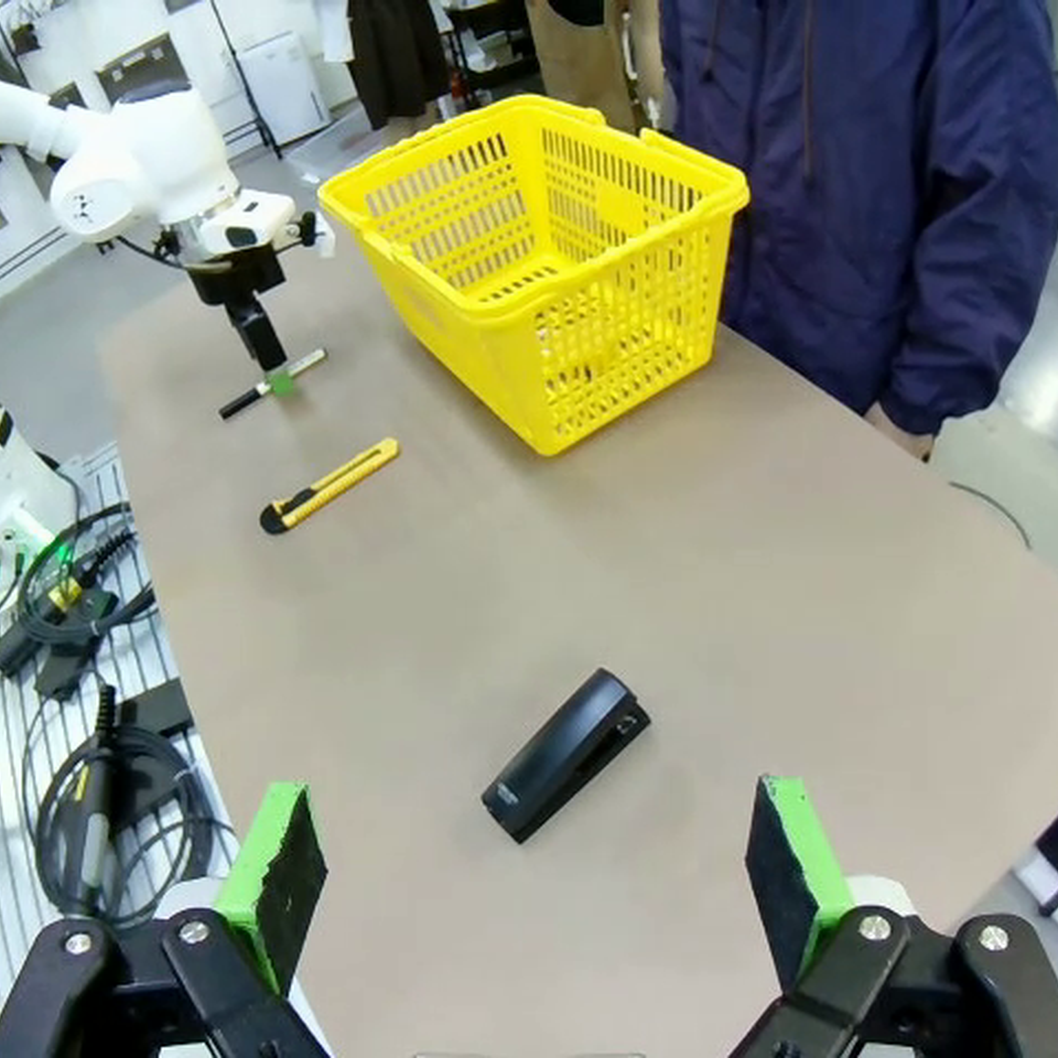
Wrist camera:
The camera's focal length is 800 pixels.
Measure longest side of the black stapler. Use mm. A rough figure will do. Just the number.
113
I'd like the distance from the camera to the black stapler. Use mm. A rough figure will do. Just the number.
469
